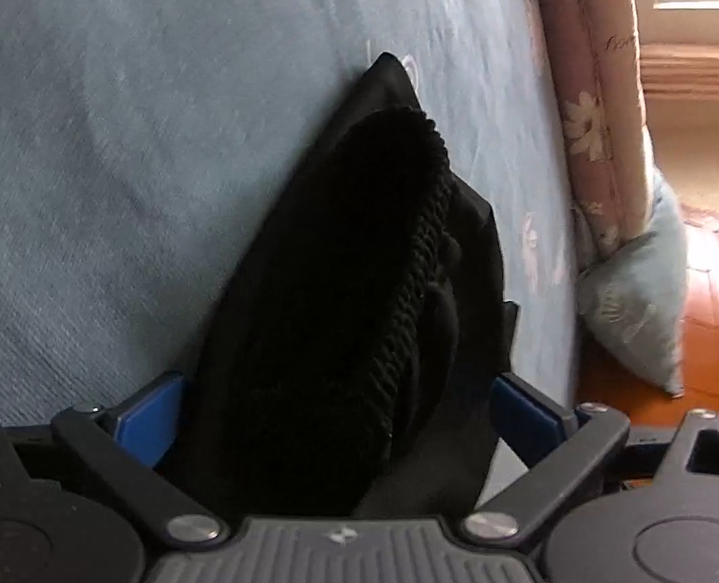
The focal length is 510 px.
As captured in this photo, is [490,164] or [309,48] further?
[490,164]

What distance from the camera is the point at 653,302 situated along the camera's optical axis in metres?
1.06

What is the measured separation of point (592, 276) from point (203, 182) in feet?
3.68

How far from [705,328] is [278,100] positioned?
146.6 cm

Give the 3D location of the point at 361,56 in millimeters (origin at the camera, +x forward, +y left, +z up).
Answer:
(209, -1, 104)

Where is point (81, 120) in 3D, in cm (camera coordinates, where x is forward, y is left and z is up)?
(10.1, 6.5, 3.9)

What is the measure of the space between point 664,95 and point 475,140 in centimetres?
217.3

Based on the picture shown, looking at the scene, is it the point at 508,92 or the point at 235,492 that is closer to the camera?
the point at 235,492

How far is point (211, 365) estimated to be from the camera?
13.7 cm

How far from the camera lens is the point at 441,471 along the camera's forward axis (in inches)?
9.75

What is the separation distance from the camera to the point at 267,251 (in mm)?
155

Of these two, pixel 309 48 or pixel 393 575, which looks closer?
pixel 393 575

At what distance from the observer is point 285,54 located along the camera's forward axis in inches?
6.44

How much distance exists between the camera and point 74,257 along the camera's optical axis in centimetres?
10.3

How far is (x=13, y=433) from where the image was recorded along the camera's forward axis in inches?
3.21

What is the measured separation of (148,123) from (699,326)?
4.944 ft

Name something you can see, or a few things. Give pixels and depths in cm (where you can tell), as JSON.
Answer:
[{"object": "small blue pillow", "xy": [633, 310], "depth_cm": 105.3}, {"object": "shorts", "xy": [347, 276]}]

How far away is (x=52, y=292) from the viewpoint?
9.9 centimetres
